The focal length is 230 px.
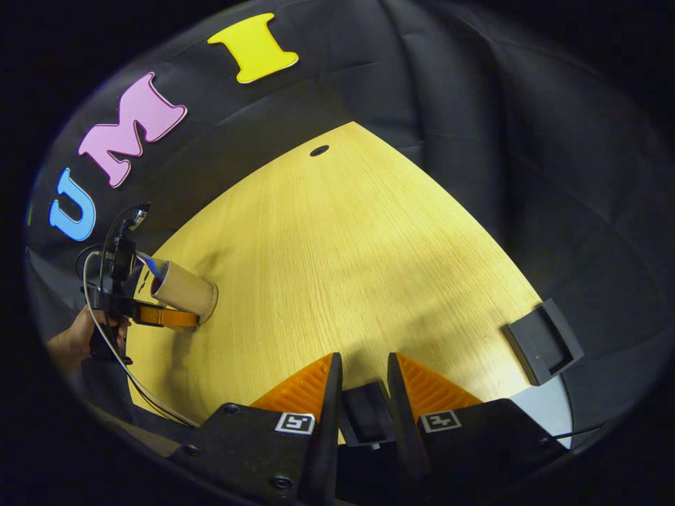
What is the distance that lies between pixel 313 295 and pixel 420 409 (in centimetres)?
20.6

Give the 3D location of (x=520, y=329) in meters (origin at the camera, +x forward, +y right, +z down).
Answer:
(0.121, 0.139, 0.066)

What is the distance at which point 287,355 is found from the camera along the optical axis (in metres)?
0.234

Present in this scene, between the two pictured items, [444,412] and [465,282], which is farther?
[465,282]

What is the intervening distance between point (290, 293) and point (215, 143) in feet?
1.797

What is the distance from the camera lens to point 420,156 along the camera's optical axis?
0.549 meters

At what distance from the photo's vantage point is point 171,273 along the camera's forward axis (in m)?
0.280

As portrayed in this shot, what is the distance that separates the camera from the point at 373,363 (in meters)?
0.185

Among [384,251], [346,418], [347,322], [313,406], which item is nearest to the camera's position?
[313,406]

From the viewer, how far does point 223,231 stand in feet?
1.616

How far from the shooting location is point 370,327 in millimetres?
209

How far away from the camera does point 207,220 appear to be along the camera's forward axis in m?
0.605

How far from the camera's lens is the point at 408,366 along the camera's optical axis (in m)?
0.113

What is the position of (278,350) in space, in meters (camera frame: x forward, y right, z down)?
(0.243, -0.073, 0.132)

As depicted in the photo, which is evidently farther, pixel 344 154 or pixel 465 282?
pixel 344 154

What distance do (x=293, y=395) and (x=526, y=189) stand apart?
1.730ft

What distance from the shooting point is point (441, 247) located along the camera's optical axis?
21.9cm

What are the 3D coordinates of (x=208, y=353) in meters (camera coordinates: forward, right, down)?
(0.295, -0.217, 0.184)

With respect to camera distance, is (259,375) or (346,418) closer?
(346,418)

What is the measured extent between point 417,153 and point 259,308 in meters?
0.580

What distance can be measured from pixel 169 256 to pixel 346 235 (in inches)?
26.92

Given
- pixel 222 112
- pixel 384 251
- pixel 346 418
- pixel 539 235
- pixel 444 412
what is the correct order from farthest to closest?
pixel 222 112 > pixel 539 235 > pixel 384 251 > pixel 346 418 > pixel 444 412

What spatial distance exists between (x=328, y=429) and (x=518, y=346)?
0.494 ft
